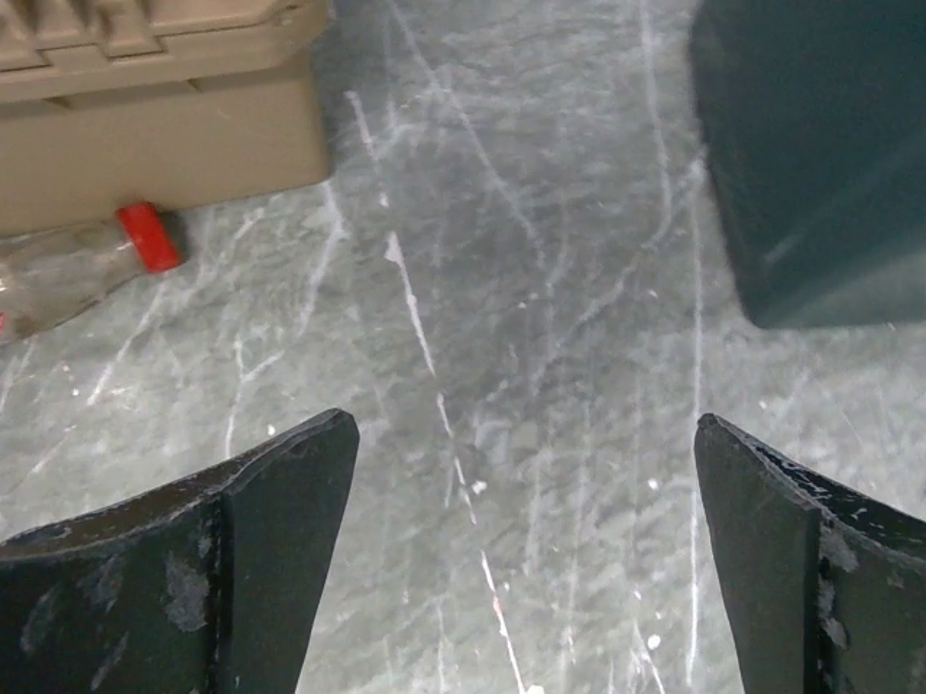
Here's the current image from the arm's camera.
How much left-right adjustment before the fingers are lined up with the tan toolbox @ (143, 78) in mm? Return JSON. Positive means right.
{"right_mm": -157}
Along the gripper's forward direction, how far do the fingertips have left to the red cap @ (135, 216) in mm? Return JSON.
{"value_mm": 197}
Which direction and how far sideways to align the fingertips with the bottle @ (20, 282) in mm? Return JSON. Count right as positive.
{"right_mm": -278}
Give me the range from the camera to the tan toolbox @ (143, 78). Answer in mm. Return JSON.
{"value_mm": 246}
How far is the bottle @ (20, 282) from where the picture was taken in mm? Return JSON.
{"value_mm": 329}
